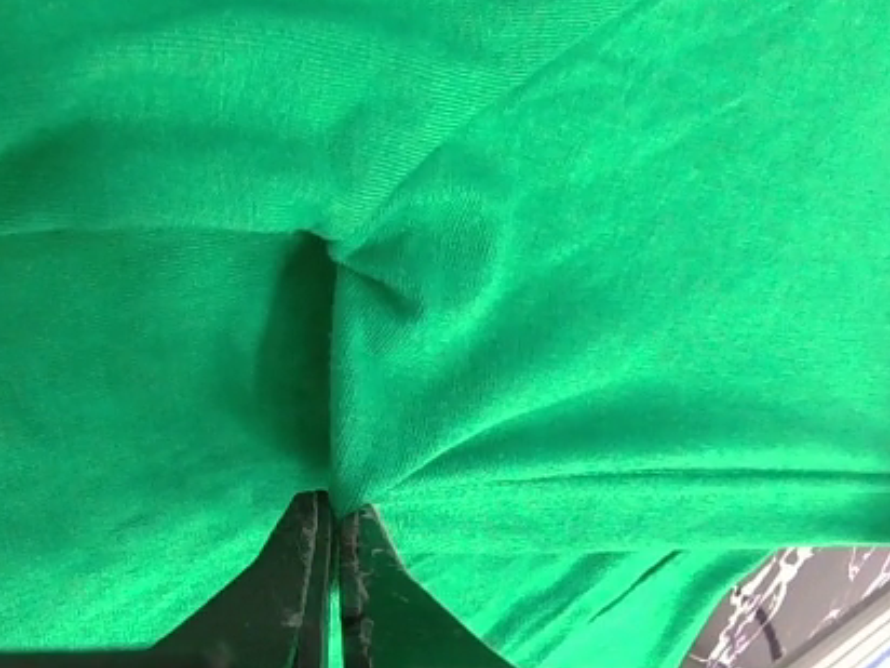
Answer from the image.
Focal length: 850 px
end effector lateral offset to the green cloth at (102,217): Left: 0.031 m.
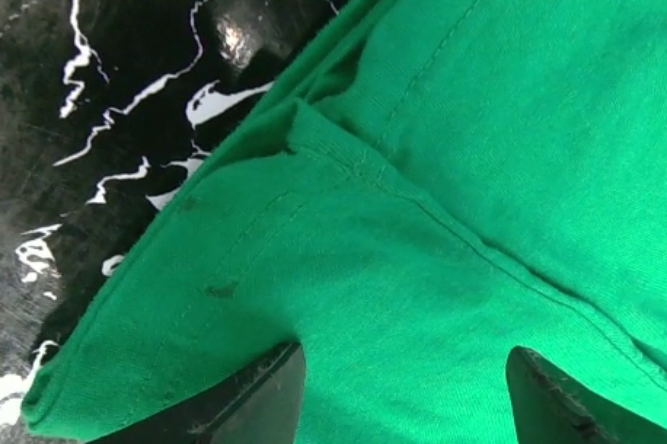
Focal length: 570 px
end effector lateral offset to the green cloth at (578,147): Right: 0.047 m.
